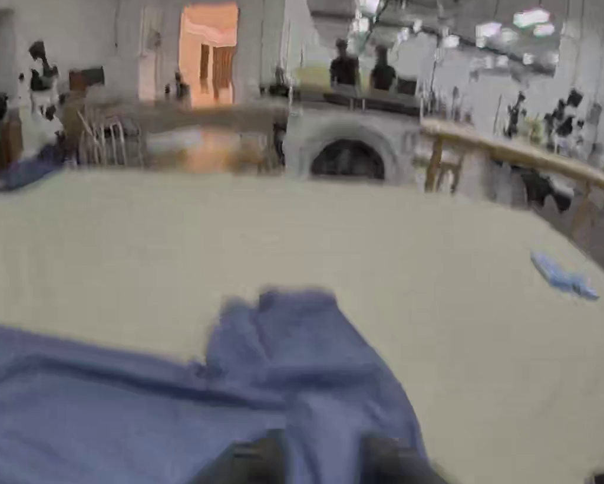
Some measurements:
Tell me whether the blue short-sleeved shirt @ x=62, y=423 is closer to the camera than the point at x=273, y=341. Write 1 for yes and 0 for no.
1
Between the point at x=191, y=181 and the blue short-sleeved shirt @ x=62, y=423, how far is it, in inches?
31.2 inches
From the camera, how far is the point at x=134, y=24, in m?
4.667 metres
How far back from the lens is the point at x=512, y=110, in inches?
210.2 inches
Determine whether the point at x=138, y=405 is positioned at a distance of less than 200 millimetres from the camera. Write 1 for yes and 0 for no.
0
